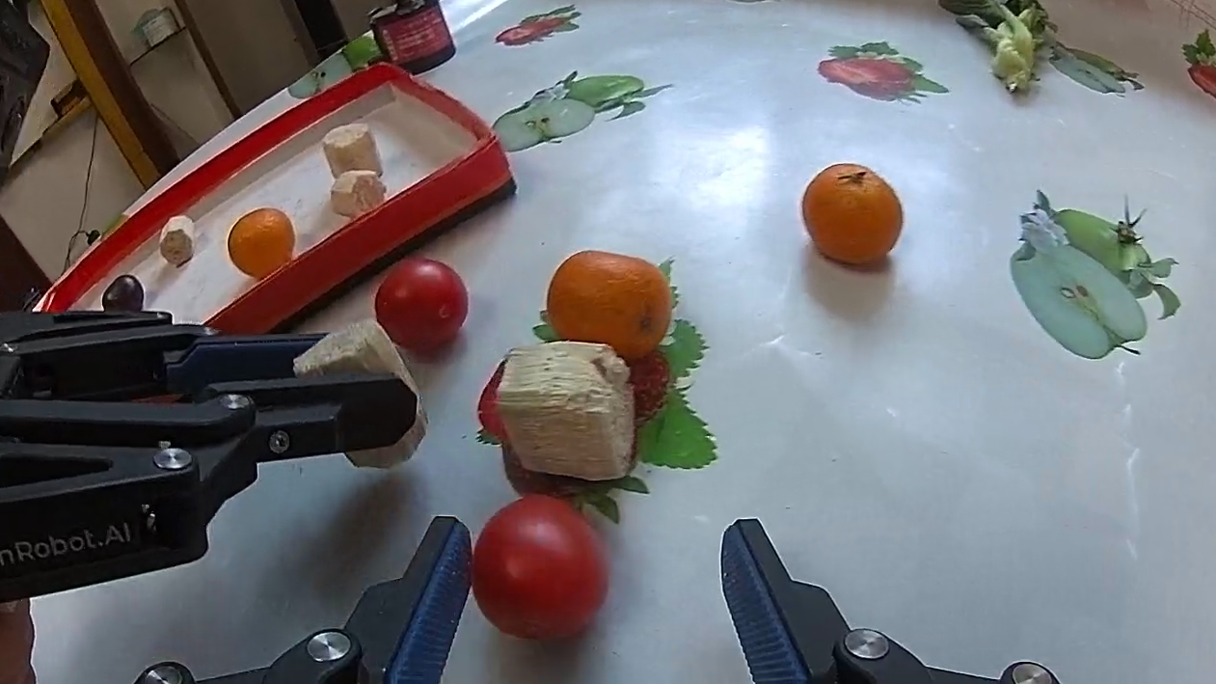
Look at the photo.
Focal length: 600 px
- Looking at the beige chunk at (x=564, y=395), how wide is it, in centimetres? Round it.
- My estimate is 3 centimetres.
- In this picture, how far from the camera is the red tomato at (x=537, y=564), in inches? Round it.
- That's 5 inches.
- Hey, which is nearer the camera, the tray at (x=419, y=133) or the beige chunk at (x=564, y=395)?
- The beige chunk is in front.
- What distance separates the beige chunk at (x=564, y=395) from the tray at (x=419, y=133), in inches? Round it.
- Looks like 10 inches.
